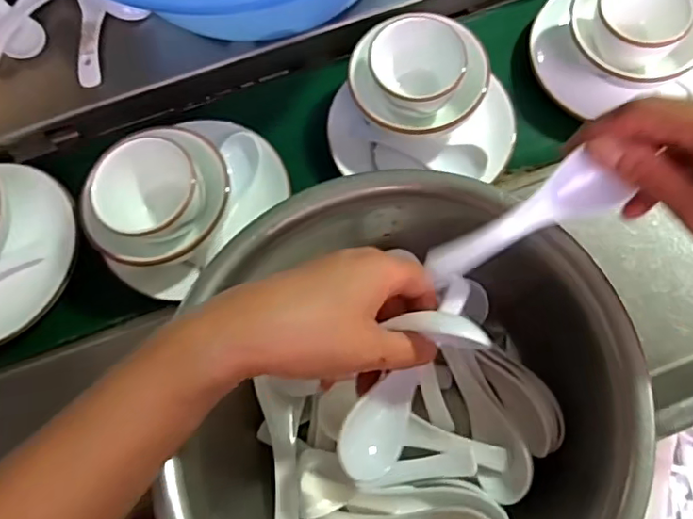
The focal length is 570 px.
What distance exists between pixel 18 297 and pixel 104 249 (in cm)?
10.3

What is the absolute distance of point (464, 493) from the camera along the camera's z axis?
33.6 centimetres

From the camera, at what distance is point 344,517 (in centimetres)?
34.7

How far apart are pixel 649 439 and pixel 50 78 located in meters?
0.542

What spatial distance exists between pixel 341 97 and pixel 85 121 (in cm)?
22.8

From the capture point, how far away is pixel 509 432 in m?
0.345

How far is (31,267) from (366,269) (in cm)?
33.9

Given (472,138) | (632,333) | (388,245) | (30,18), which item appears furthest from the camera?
(30,18)

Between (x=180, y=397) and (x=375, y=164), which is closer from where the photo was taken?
(x=180, y=397)

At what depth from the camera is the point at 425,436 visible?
0.354 m

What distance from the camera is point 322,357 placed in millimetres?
257

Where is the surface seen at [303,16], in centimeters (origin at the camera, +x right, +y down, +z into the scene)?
(-3.5, -20.3, 46.5)

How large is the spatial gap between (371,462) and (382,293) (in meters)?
0.087

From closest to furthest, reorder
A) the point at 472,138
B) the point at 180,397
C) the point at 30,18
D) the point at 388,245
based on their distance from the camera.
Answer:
the point at 180,397
the point at 388,245
the point at 472,138
the point at 30,18

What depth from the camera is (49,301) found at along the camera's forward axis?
0.485 m

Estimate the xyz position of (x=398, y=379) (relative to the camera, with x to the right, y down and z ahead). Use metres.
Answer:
(0.030, 0.064, 0.314)

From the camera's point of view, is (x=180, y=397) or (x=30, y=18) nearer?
(x=180, y=397)

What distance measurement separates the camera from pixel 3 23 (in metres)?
0.512

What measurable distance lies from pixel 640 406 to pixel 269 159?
323mm

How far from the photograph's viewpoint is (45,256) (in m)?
0.493

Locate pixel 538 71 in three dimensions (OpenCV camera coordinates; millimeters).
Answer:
(167, -163, 464)

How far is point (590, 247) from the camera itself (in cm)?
40.6
